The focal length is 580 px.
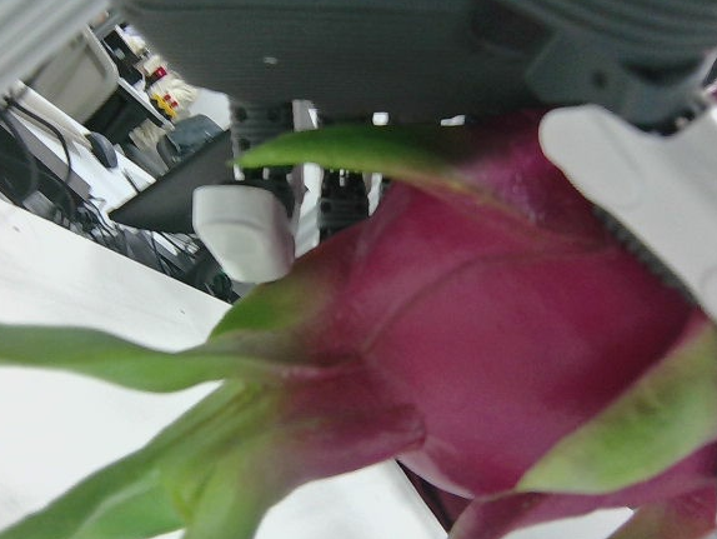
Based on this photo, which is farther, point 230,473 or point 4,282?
point 4,282

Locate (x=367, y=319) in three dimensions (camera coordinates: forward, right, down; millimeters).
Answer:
(117, 2, 10)

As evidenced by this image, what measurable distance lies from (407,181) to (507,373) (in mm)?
39

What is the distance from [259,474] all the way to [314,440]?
0.01 metres

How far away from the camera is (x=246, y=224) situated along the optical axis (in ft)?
0.40

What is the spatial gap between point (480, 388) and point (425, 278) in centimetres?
2.3

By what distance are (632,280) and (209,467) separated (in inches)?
3.41

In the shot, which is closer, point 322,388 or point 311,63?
point 311,63

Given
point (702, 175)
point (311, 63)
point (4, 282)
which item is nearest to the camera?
point (702, 175)

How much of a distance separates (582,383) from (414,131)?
0.05 m

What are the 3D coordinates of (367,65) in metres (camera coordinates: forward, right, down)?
(0.088, 0.001, -0.031)

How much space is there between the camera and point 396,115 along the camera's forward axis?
0.10 meters

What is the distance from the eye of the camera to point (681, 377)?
90mm

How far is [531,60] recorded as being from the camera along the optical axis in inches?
3.22

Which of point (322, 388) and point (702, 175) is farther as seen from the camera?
point (322, 388)

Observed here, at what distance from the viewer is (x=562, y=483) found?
0.314ft

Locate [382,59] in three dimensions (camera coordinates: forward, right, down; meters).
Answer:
(0.086, 0.004, -0.032)

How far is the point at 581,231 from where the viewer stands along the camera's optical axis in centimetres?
9.7

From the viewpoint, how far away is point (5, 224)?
58.6 cm

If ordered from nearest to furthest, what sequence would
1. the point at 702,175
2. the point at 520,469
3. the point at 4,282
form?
the point at 702,175, the point at 520,469, the point at 4,282

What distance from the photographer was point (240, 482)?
113 millimetres

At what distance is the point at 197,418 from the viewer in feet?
0.40
